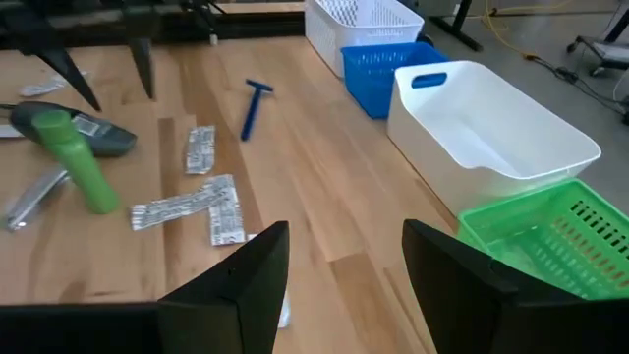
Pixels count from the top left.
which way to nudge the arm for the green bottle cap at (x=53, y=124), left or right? Left
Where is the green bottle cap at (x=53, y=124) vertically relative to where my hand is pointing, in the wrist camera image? Up by 1.1cm
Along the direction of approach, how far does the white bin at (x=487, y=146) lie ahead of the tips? Approximately 31.8cm
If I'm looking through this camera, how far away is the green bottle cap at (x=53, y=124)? Approximately 23.2cm
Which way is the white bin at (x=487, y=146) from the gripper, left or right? Right
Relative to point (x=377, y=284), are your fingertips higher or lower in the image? Higher
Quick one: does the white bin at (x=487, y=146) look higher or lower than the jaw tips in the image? Higher
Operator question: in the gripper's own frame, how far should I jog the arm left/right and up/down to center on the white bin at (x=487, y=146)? Right by 21.3cm; down by 5.5cm
